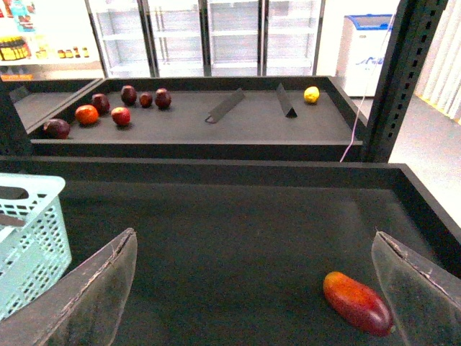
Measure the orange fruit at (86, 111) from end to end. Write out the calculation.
Actual span ≈ 8.2 cm
Opposite edges: (86, 104), (86, 124)
Apparent span = 124 - 104 = 20 px
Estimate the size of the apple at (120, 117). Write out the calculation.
Actual span ≈ 7.7 cm
Opposite edges: (120, 107), (120, 125)
Apparent span = 125 - 107 = 18 px
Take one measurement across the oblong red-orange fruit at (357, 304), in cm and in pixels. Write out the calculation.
Actual span ≈ 6.7 cm
Opposite edges: (348, 322), (367, 286)
Apparent span = √((367 - 348)² + (322 - 286)²) = 41 px
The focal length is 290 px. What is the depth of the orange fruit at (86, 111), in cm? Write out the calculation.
Depth = focal length · actual span / apparent span = 290 · 8.2 / 20 = 118.9 cm
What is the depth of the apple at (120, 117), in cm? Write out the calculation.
Depth = focal length · actual span / apparent span = 290 · 7.7 / 18 = 124.1 cm
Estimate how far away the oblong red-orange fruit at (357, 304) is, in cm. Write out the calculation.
Depth = focal length · actual span / apparent span = 290 · 6.7 / 41 = 47.4 cm
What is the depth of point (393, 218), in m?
0.691
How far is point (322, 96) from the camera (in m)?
1.366
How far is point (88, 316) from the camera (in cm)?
7.1
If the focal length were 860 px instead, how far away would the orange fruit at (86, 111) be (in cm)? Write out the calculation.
Depth = focal length · actual span / apparent span = 860 · 8.2 / 20 = 352.6 cm
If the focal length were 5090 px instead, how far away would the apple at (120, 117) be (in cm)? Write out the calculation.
Depth = focal length · actual span / apparent span = 5090 · 7.7 / 18 = 2177.4 cm
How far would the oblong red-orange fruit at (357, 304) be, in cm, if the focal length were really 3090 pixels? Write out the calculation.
Depth = focal length · actual span / apparent span = 3090 · 6.7 / 41 = 505.0 cm
